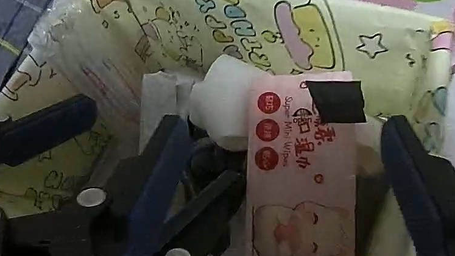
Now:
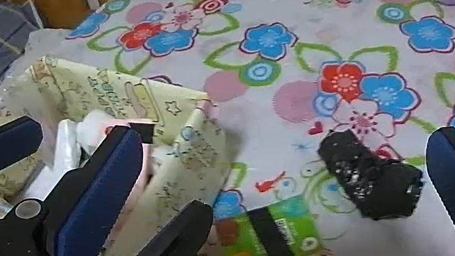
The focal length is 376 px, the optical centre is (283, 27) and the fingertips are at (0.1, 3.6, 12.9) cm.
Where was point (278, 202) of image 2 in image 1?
out of view
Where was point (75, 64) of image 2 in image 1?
out of view
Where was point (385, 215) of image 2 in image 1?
out of view
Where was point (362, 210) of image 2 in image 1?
out of view
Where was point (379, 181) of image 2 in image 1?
out of view
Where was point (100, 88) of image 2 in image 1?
[221, 13]
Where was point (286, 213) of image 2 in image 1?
out of view
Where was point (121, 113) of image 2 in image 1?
[257, 56]
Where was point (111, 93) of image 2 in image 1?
[240, 22]
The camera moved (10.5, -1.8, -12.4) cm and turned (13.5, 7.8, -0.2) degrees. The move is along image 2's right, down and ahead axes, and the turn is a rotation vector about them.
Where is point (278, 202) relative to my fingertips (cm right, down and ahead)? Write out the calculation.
Match in image 1: out of view, so can't triangulate
Depth ≈ 27.4 cm
Right of the camera ≈ -0.4 cm
Down from the camera ≈ 13.8 cm
From the fingertips = (right, down, depth) - fingertips = (-0.4, 13.8, 27.4) - (0.1, 3.6, 12.9) = (-0.5, 10.2, 14.5) cm
Is that point where the fingertips would close? no
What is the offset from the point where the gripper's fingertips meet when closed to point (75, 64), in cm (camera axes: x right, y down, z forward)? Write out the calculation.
Match in image 1: out of view, so can't triangulate
Depth ≈ 30.8 cm
Right of the camera ≈ -19.1 cm
Down from the camera ≈ 3.4 cm
From the fingertips = (right, down, depth) - fingertips = (-19.1, 3.4, 30.8) - (0.1, 3.6, 12.9) = (-19.2, -0.2, 17.9) cm
Is that point where the fingertips would close? no
